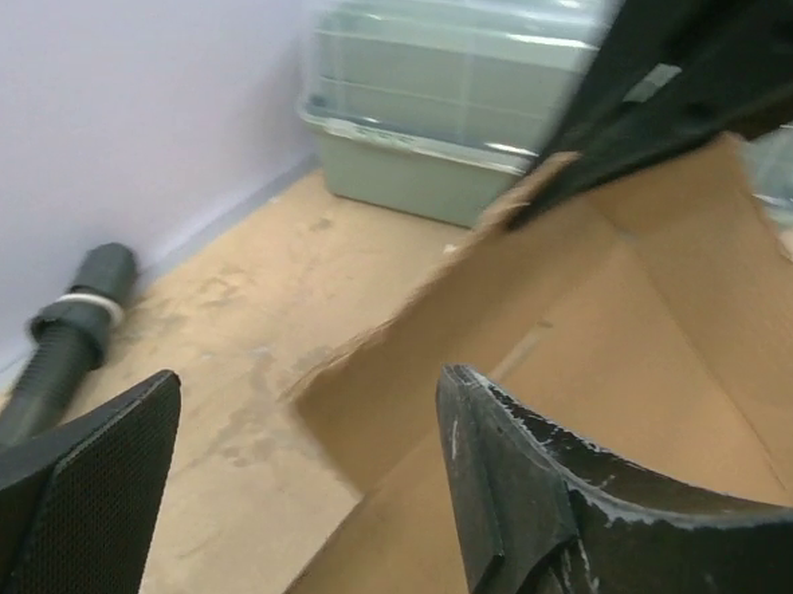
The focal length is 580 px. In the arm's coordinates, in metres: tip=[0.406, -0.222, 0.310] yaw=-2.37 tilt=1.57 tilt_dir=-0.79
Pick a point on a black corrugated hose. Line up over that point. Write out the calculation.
Black corrugated hose: pixel (71, 326)
Going straight down, the gripper lands at: (363, 561)
Error right in the picture ≈ -0.242 m
Error up in the picture ≈ 0.205 m
Picture right, in the arm's axes = (cos(yaw), sin(yaw)) = (cos(-2.37), sin(-2.37)) = (-0.717, -0.697)
Picture up, in the arm's axes = (-sin(yaw), cos(yaw)) = (0.697, -0.717)
Move = error right * picture right + error up * picture up = -0.242 * (-0.717, -0.697) + 0.205 * (0.697, -0.717) = (0.316, 0.022) m
Goal = tip + move = (0.406, -0.222) + (0.316, 0.022) = (0.722, -0.200) m
Length of the move = sqrt(0.316^2 + 0.022^2) = 0.317 m
Lined up to begin with (within 0.02 m)? 0.317 >= 0.02, so no
